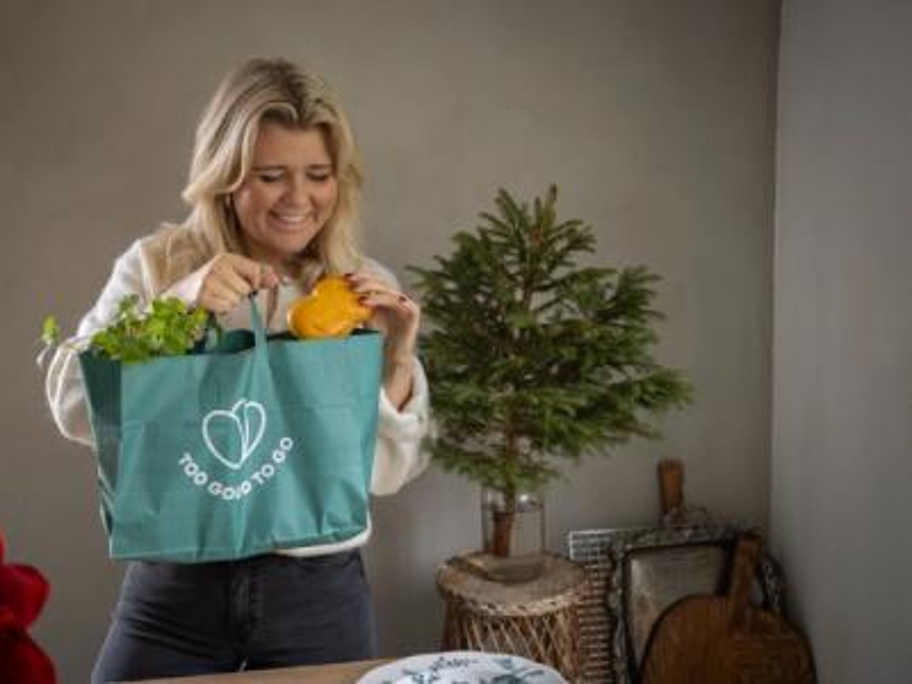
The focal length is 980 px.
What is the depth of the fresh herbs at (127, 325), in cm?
112.0
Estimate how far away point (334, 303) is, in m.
1.29
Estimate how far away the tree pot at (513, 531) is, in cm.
196.1
